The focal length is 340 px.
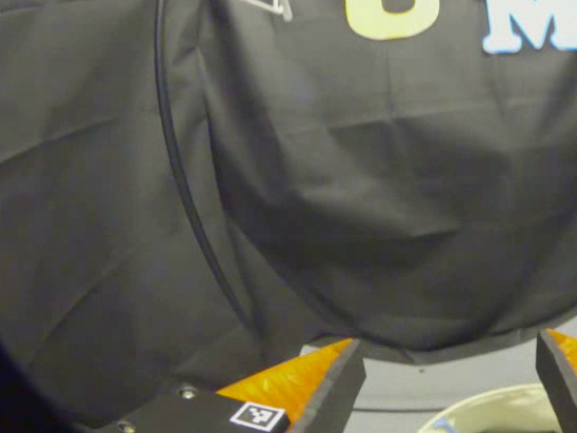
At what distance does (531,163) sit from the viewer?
744 millimetres

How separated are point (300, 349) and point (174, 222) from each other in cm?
76.9

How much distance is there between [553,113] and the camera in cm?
67.1

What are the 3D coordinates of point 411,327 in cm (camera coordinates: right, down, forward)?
(40.2, 46.7, 111.2)

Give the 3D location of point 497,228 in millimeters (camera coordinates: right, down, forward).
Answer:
(605, 54, 853)

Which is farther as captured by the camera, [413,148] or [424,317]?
[424,317]

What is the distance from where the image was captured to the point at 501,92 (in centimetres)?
72.1

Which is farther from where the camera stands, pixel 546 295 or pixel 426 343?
pixel 426 343

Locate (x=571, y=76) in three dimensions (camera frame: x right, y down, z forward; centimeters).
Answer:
(75.5, -44.8, 61.0)

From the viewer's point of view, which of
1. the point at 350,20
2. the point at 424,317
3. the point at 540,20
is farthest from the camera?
the point at 424,317

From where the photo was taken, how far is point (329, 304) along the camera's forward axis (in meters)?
1.231

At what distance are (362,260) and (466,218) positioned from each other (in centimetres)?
36.7

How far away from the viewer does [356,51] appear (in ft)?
2.851

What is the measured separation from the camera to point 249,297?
4.062 ft

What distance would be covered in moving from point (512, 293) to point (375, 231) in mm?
535

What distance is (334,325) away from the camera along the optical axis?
129.7cm

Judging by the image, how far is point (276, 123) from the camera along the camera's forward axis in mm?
1025

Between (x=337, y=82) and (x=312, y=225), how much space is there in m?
0.503

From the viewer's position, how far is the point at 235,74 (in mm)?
1045

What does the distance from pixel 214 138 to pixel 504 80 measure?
0.955 meters

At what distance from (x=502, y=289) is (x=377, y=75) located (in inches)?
34.62

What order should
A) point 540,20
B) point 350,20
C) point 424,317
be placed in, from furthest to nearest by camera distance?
1. point 424,317
2. point 350,20
3. point 540,20

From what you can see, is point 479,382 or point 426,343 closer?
point 479,382
